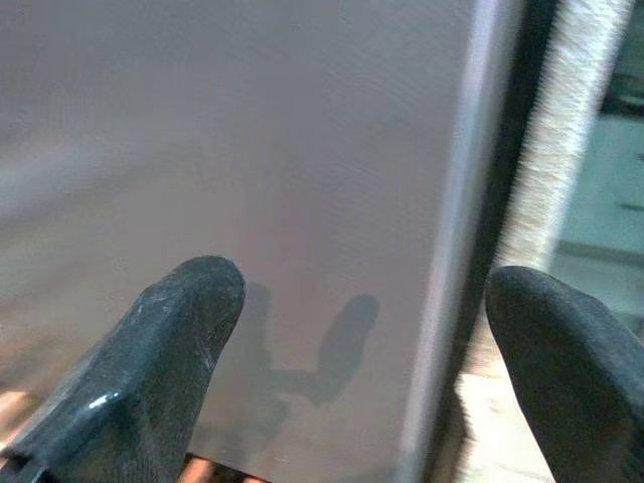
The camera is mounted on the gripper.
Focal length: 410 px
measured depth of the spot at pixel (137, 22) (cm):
19
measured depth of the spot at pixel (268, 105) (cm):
19
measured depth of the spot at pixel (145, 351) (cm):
6
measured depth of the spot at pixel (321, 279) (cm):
23
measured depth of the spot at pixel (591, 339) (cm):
7
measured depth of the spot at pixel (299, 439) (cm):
30
